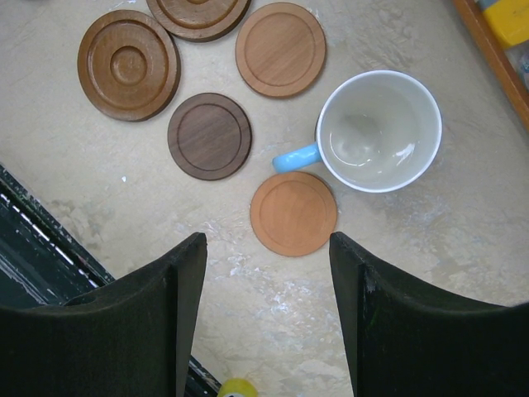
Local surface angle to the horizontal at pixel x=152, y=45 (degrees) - 2°
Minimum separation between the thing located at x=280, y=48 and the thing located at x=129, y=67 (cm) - 6 cm
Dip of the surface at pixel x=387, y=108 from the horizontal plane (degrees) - 82°
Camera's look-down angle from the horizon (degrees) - 80°
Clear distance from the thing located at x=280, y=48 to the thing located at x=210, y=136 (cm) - 2 cm
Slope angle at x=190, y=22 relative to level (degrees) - 3°
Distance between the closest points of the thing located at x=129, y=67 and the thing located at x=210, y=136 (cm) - 1 cm
